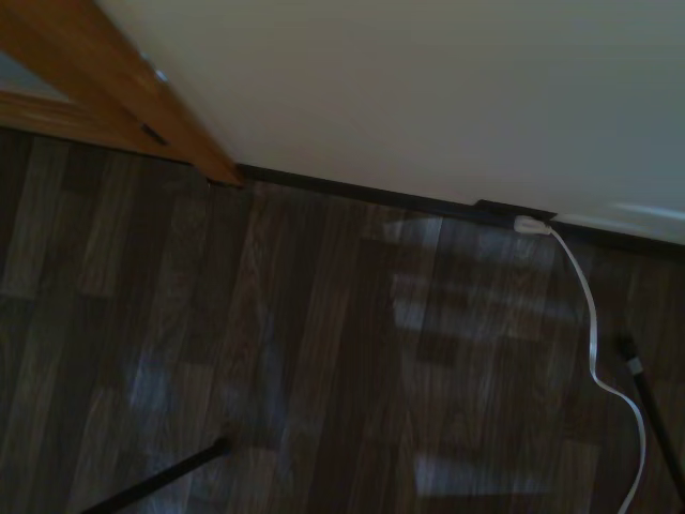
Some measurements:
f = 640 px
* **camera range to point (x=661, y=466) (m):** 1.24
